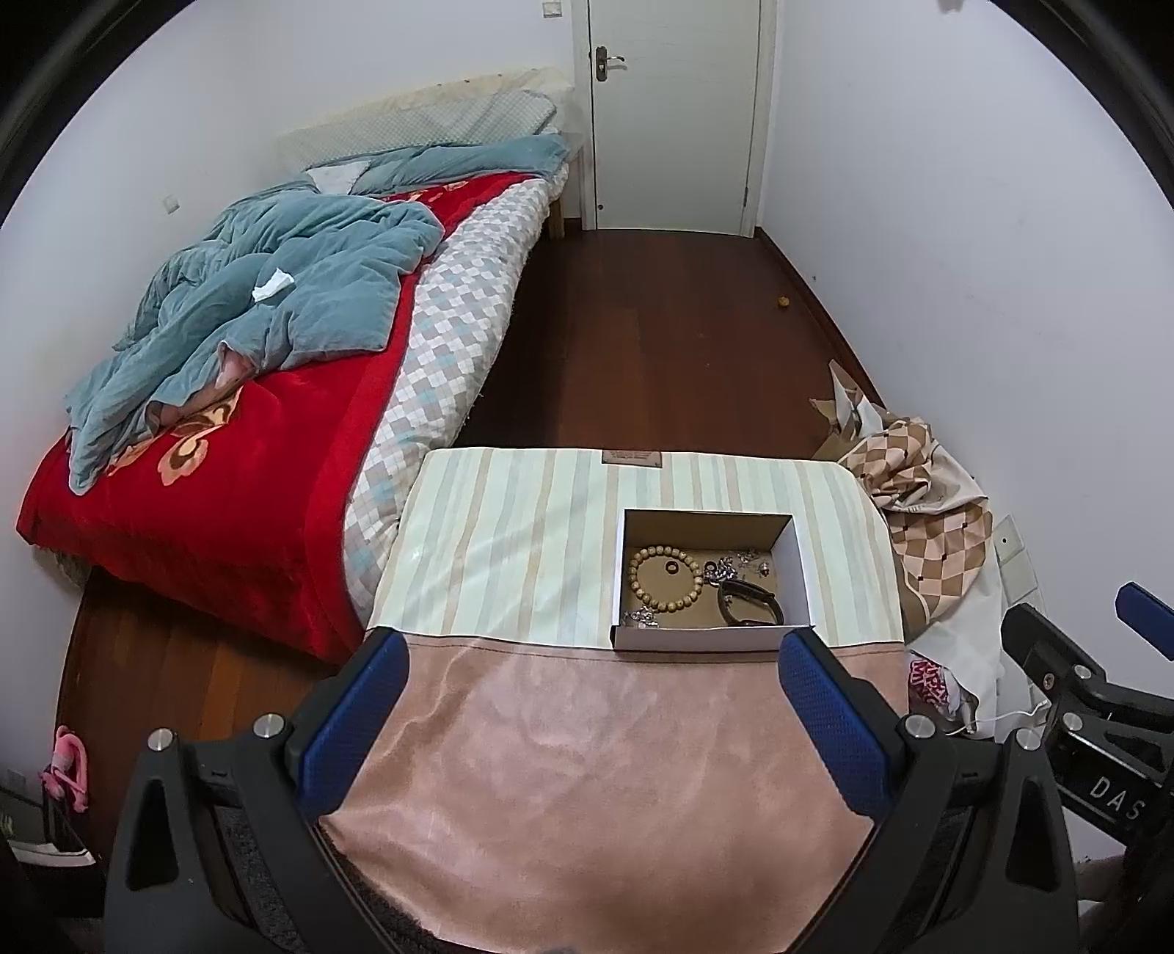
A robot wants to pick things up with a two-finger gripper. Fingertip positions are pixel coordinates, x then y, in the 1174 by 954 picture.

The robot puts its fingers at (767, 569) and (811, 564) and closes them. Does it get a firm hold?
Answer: Yes

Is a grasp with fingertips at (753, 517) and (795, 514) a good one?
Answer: No

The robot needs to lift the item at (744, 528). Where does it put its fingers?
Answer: [[685, 620], [688, 660]]

